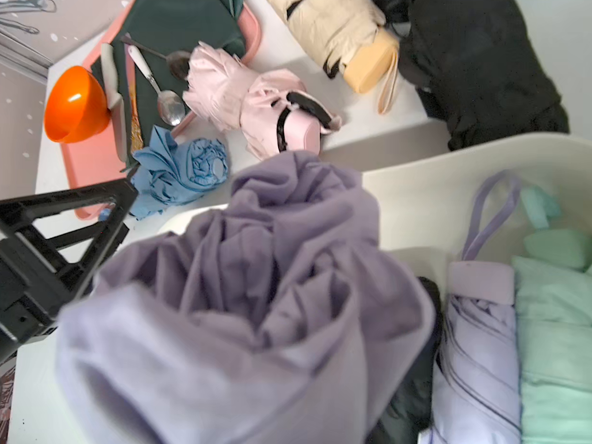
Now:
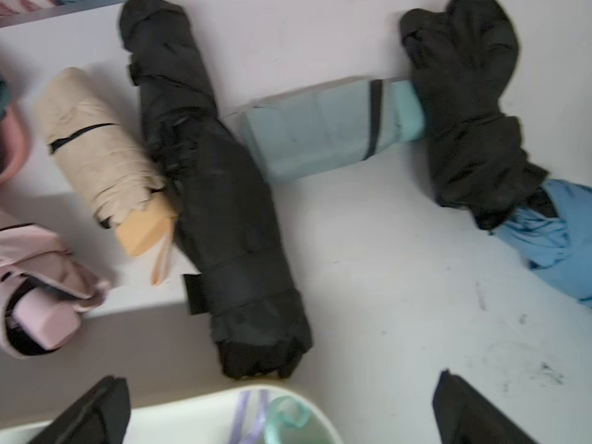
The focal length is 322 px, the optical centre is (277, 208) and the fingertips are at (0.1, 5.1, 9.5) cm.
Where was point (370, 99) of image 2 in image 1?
out of view
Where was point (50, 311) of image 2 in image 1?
[309, 122]
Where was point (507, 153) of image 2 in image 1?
out of view
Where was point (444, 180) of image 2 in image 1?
out of view
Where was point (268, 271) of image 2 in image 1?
[518, 57]
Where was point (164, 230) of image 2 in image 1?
[389, 60]
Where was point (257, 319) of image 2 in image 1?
[510, 100]
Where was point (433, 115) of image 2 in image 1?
out of view
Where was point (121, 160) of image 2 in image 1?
[349, 1]
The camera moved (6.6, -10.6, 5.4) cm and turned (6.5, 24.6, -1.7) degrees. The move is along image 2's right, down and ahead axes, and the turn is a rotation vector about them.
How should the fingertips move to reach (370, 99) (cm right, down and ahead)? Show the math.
In image 1: out of view, so can't triangulate
Depth by eye ≈ 27.8 cm
Right of the camera ≈ 8.0 cm
Down from the camera ≈ -8.7 cm
Offset = (right, down, depth) − fingertips = (8.0, -8.7, 27.8) − (0.1, 5.1, 9.5) = (7.9, -13.8, 18.3) cm
Between the fingers? no
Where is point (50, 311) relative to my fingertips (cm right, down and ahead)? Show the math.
In image 1: (309, 122)
Lens distortion: small, but non-square pixels can throw off triangulation
Depth by eye ≈ 22.6 cm
Right of the camera ≈ -16.0 cm
Down from the camera ≈ 6.8 cm
Offset = (right, down, depth) − fingertips = (-16.0, 6.8, 22.6) − (0.1, 5.1, 9.5) = (-16.1, 1.7, 13.1) cm
Between the fingers? no
